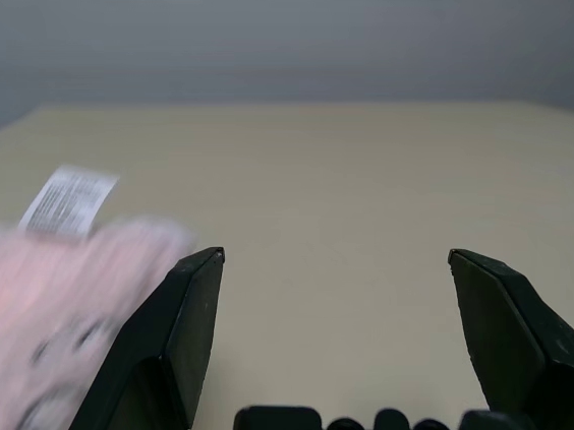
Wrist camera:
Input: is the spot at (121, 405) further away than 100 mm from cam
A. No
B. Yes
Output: A. No
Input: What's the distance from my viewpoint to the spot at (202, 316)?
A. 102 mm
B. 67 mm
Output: A. 102 mm
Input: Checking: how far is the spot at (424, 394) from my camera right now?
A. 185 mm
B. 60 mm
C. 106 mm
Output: A. 185 mm
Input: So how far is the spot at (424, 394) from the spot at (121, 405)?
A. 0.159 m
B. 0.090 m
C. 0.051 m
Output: A. 0.159 m
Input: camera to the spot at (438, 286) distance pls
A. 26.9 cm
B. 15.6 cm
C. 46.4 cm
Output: A. 26.9 cm
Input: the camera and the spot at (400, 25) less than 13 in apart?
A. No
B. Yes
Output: A. No
